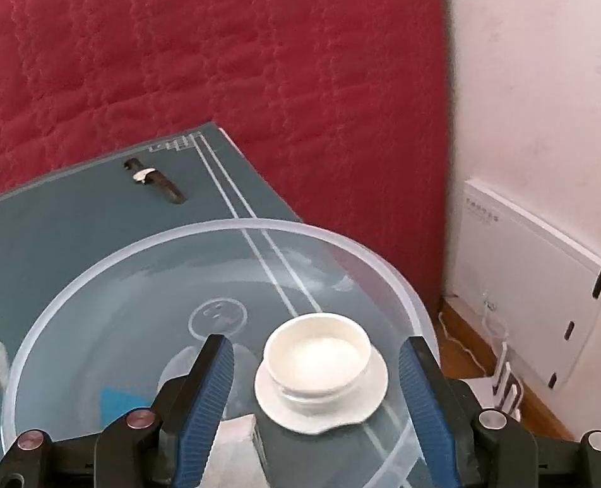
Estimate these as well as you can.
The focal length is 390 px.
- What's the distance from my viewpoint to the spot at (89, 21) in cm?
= 47.3
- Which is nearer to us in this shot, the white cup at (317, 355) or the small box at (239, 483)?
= small box
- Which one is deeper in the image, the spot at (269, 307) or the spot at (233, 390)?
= spot at (269, 307)
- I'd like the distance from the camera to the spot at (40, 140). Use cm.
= 52.9
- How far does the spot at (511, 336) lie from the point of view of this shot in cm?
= 79.6
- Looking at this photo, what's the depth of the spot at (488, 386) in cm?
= 86.9
